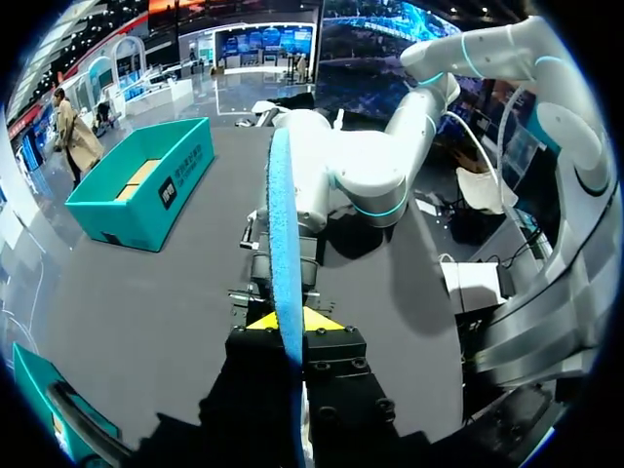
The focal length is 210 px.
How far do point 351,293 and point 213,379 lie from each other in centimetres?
27.0

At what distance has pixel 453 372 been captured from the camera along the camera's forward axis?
0.24 m

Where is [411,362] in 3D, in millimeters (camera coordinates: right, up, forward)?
(179, -215, 262)

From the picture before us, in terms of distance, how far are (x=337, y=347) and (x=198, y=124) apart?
1.865 ft

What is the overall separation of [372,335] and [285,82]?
20.583 feet

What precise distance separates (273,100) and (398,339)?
389.7 cm

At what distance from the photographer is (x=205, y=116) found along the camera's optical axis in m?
2.91

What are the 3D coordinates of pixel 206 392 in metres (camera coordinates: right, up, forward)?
(-0.147, -0.236, 0.212)

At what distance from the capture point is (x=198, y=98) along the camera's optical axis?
147.45 inches

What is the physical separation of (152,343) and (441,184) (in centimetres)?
269.3

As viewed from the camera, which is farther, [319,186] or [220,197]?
[220,197]

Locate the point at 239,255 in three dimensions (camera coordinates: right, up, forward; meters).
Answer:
(-0.123, -0.042, 0.371)

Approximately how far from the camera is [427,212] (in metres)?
1.65

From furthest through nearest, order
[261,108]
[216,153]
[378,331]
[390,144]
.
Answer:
[261,108]
[216,153]
[378,331]
[390,144]

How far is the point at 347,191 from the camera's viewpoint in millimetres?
276

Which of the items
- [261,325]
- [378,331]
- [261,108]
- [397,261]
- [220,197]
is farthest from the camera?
[261,108]

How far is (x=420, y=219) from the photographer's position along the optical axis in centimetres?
47.7

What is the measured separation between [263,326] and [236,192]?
0.44m

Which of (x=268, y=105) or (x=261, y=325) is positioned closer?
(x=261, y=325)

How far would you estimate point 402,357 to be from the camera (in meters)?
0.27

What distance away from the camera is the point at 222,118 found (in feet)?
9.24

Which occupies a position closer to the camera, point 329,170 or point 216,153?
point 329,170

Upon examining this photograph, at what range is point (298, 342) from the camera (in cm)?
7.8
